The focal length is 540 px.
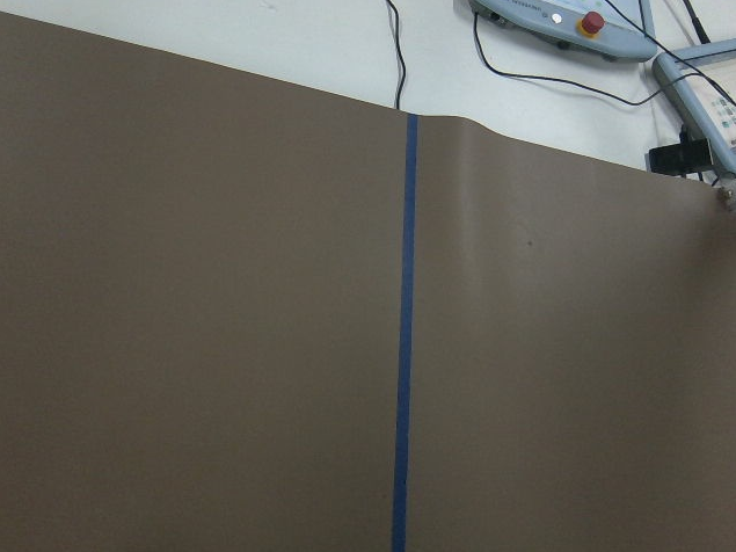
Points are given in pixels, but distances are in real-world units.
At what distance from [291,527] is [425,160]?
328 millimetres

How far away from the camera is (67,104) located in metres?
0.426

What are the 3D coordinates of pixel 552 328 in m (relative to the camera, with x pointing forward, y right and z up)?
(0.475, 0.162, -0.047)

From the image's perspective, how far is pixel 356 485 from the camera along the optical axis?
38.3 cm

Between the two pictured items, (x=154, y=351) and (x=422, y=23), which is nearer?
(x=154, y=351)

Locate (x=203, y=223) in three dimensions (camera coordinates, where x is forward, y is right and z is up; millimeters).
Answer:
(422, -129, 41)

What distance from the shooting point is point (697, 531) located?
0.442 meters

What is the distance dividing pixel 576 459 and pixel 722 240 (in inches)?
12.33

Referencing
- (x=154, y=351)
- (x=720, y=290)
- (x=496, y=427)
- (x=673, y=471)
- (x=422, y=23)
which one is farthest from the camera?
(x=422, y=23)

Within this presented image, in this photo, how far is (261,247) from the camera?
428mm

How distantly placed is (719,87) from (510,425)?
673mm

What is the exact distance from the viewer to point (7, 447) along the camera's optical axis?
33.4cm

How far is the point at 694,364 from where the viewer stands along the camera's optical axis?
50.4 cm

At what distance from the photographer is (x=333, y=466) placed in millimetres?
383

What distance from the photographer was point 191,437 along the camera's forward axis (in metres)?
0.364

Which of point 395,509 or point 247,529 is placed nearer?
point 247,529

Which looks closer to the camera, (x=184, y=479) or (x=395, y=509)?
(x=184, y=479)

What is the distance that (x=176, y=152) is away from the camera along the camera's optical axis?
43.8cm

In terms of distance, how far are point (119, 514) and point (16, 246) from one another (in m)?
0.197

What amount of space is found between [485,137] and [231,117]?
0.242 m

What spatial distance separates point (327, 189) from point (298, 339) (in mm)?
135

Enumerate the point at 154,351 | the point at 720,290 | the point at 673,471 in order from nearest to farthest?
the point at 154,351 → the point at 673,471 → the point at 720,290

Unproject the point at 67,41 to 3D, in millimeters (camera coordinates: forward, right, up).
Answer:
(446, -249, 194)
